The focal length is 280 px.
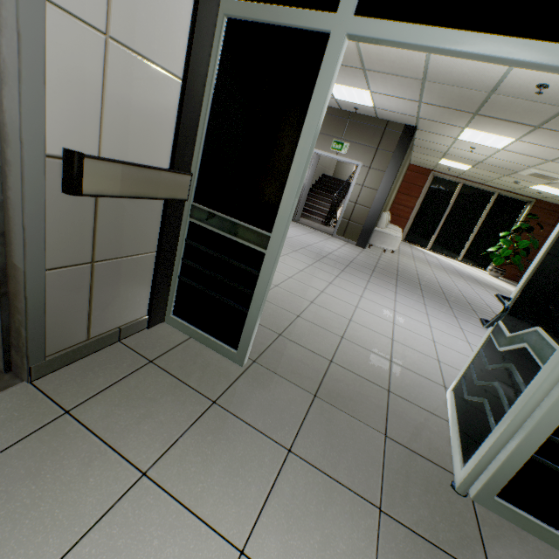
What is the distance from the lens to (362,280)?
4996mm

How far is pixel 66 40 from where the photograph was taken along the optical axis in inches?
40.3

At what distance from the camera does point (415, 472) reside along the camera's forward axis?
1.61m

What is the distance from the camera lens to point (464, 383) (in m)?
2.19

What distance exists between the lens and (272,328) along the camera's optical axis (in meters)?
2.59

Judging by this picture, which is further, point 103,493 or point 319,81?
point 319,81

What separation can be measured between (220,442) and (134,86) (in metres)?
1.78

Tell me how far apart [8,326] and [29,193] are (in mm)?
696

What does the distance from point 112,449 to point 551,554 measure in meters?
2.22

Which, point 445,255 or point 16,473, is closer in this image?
point 16,473

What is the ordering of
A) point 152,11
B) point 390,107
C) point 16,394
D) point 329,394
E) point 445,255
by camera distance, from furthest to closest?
1. point 445,255
2. point 390,107
3. point 329,394
4. point 16,394
5. point 152,11

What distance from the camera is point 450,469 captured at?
171 centimetres

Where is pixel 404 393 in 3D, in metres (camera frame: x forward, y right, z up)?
(2.28, 1.02, -0.93)

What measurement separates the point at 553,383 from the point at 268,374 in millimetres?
1529

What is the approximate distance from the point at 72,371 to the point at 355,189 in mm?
7770

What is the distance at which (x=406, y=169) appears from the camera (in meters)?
12.0

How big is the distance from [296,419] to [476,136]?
7.51 m

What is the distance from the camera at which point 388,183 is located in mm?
7516

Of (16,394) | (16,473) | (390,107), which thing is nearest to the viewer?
(16,473)

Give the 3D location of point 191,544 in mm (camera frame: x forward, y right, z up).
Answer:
(1033, -324, -980)

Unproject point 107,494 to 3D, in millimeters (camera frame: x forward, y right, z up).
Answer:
(1095, -672, -843)

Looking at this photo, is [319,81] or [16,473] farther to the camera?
[319,81]

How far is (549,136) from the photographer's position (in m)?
5.06
